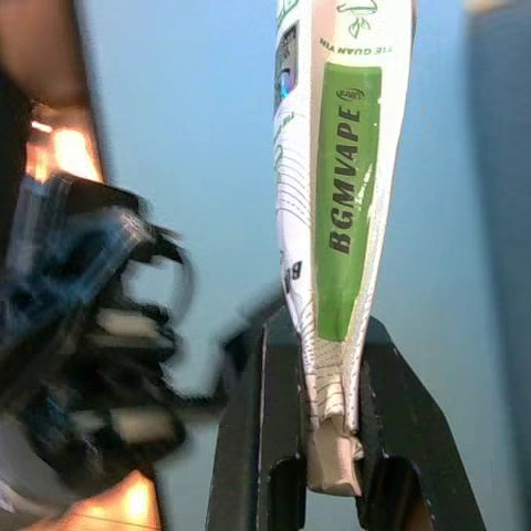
The span of the green label at (347, 155) along its longest direction is 0.052 m.
The green label at (347, 155) measures 0.010 m across.
The depth of the green label at (347, 155) is 0.085 m.
